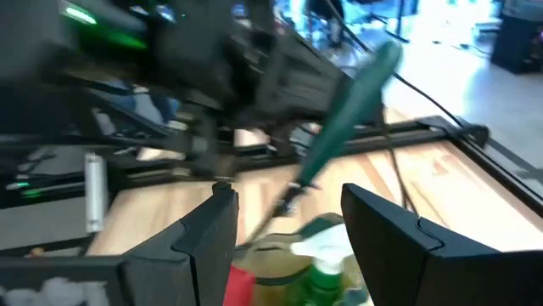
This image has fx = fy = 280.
sideways and up-down end effector shift to the smooth teal-green handle seen at <355, 105> ... 33 mm to the right, 27 mm up
depth at the smooth teal-green handle seen at <355, 105> ... 143 mm
